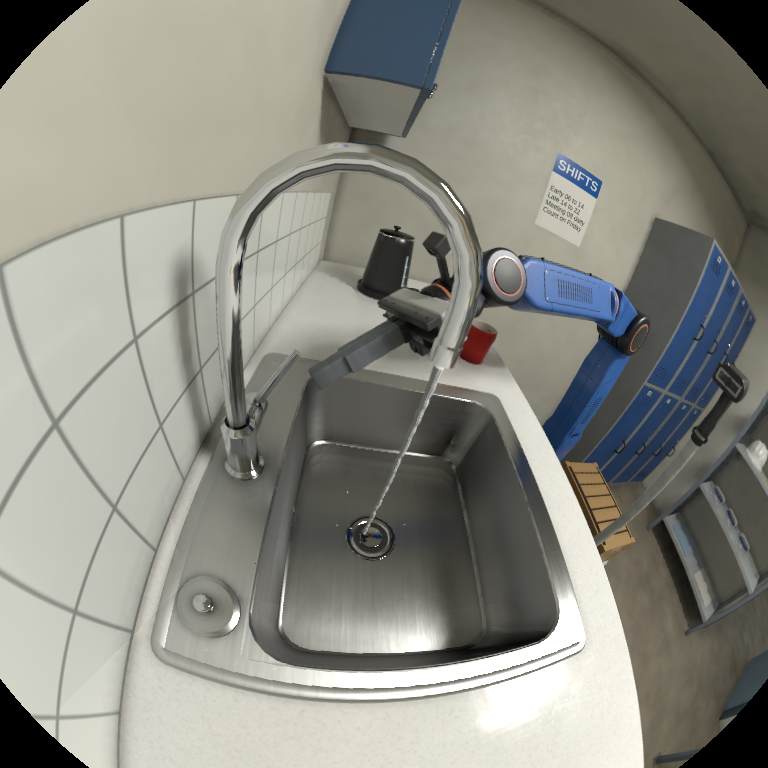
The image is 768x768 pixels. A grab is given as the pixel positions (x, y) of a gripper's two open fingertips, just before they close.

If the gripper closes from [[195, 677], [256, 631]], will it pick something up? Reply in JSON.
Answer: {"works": false, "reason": "misses"}

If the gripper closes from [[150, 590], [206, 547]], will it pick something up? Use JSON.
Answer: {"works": false, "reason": "misses"}

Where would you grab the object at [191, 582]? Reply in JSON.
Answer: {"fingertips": [[180, 630], [238, 584]]}

